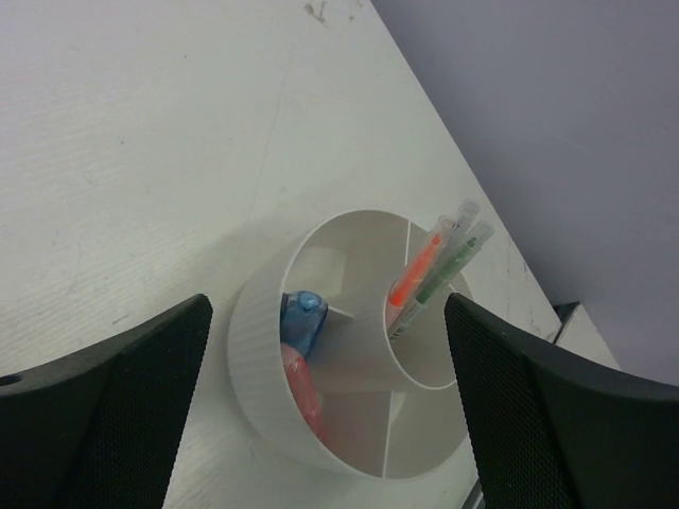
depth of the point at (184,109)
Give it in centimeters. The z-distance from the camera to the point at (184,109) is 29.8 cm.
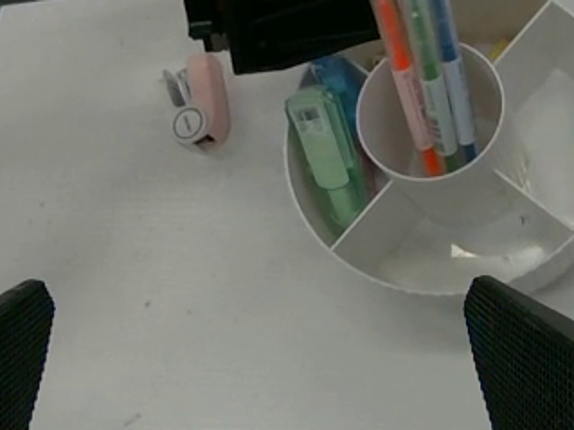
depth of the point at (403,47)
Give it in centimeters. The z-distance from the camera to the point at (403,47) is 29.2 cm.
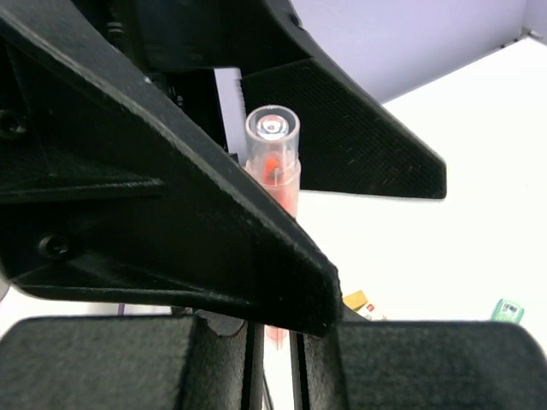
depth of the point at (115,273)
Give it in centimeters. The z-distance from the camera to the point at (115,273) is 7.4 cm.
